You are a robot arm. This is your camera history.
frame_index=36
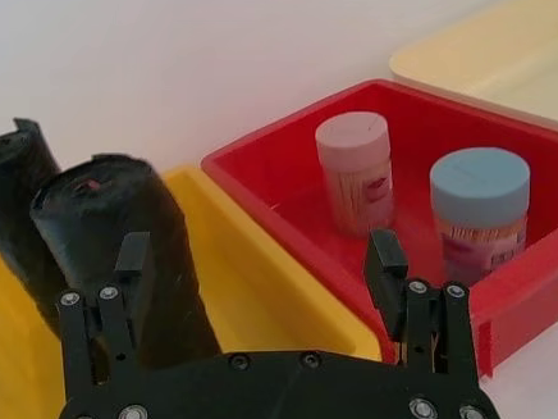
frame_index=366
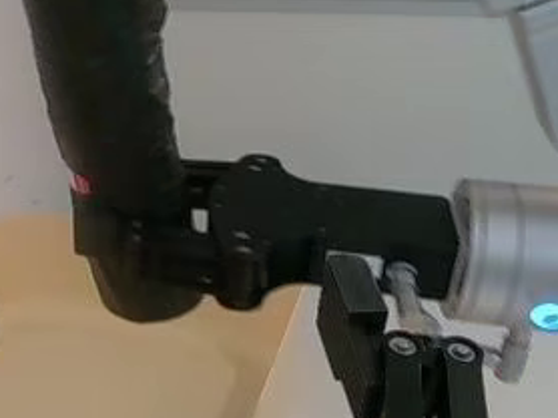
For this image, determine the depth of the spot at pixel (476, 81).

Around 78.4 cm

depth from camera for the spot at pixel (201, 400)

Around 59.4 cm

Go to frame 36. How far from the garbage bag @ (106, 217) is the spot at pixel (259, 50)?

Around 32.5 cm

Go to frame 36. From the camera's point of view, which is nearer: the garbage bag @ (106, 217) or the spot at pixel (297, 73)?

The garbage bag @ (106, 217)

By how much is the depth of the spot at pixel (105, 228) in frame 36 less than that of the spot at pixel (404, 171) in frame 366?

63.0 cm

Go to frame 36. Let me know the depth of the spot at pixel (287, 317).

Around 30.9 cm

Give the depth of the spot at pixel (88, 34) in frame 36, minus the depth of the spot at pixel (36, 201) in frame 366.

-40.3 cm

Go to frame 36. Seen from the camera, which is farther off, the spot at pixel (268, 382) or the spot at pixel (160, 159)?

The spot at pixel (160, 159)

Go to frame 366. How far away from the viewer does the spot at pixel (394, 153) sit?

Around 81.1 cm

